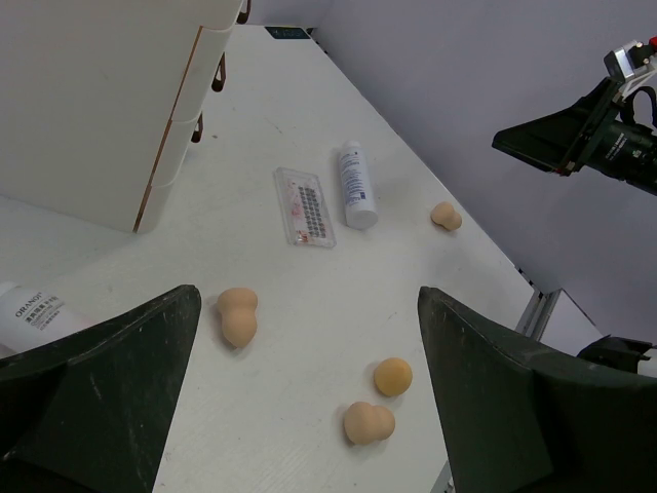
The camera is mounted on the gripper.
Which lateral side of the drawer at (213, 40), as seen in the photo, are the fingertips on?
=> right
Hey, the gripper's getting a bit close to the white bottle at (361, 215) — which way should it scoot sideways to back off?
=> left
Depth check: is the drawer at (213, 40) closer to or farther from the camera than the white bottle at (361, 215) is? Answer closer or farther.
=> closer
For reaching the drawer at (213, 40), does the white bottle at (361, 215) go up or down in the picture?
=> up
